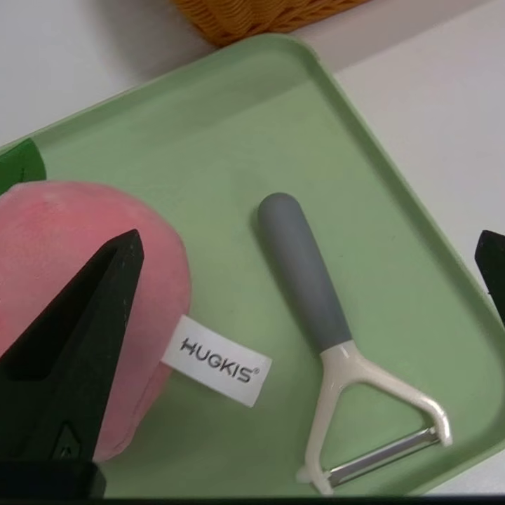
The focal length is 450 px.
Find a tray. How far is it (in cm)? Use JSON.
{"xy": [243, 128], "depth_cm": 27.9}
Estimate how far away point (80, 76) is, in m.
0.313
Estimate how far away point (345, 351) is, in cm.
21.0
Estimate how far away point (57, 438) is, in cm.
7.1
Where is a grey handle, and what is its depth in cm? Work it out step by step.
Position in the image: (286, 230)
Edge pixels: (269, 195), (336, 344)
Apparent size = sqrt((336 - 269)^2 + (344 - 195)^2) = 163 px
Real size ≈ 8.3 cm
Depth = focal length * real size / apparent size = 450 * 8.3 / 163 = 22.9 cm
